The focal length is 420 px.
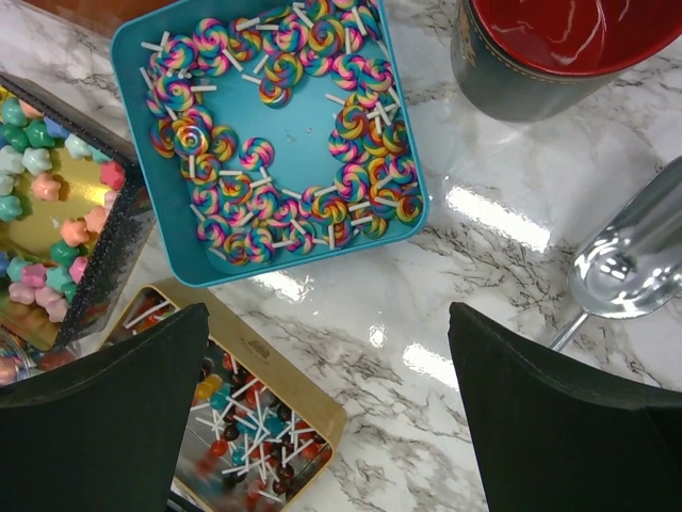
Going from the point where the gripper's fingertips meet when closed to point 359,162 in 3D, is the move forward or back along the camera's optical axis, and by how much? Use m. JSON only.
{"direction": "forward", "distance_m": 0.158}

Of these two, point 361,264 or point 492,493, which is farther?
point 361,264

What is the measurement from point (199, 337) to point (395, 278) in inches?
7.99

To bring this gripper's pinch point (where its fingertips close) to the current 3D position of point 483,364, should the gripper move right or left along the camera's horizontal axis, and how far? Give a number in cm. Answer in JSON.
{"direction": "right", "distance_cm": 4.3}

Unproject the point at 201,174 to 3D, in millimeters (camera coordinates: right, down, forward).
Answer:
(-109, -64, 321)

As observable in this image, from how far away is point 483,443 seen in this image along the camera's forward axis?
11.3 centimetres

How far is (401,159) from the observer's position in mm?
297

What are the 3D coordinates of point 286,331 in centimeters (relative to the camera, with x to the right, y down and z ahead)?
(-4.7, 6.0, 34.4)

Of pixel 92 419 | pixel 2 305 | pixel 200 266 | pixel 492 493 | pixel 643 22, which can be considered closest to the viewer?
pixel 92 419

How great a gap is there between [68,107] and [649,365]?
492 millimetres

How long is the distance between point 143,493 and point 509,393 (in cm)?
9.0

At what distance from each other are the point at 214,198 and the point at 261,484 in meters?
0.242

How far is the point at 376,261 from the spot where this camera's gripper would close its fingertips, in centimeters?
17.7

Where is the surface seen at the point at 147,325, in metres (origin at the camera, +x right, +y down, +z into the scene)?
(-0.166, 0.057, 0.351)

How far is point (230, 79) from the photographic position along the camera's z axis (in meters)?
0.319

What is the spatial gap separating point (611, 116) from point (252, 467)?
1.239 ft

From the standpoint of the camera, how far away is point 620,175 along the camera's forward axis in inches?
11.17

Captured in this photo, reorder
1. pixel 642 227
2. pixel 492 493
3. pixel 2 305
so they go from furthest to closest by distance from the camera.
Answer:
pixel 2 305
pixel 642 227
pixel 492 493

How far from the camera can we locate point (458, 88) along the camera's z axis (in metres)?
0.296

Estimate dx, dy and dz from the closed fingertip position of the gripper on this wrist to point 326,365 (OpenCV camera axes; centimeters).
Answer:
(-0.8, 6.8, 19.2)

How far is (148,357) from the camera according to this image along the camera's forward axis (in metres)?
0.103

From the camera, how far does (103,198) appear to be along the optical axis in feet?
1.077

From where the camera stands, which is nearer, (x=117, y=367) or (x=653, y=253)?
(x=117, y=367)

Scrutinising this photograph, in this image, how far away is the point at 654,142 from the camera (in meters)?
0.277

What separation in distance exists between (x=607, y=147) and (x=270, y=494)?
37.2cm

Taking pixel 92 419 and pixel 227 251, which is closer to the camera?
pixel 92 419

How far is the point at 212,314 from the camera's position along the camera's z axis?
0.327m
